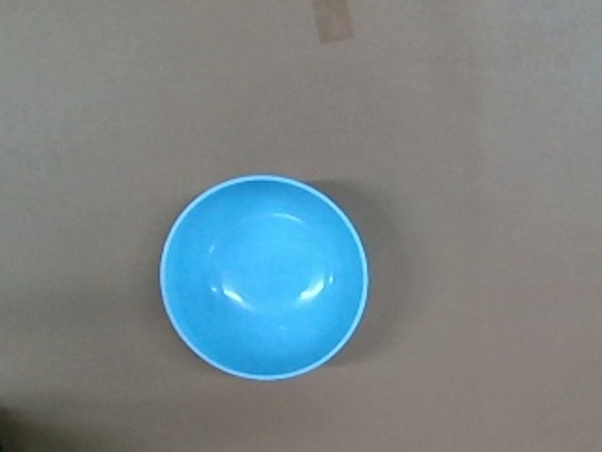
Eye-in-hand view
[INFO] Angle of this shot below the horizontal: 83°
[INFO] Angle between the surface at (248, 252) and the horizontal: 3°
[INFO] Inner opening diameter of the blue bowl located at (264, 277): 13 cm
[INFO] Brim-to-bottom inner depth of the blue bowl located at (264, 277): 4 cm
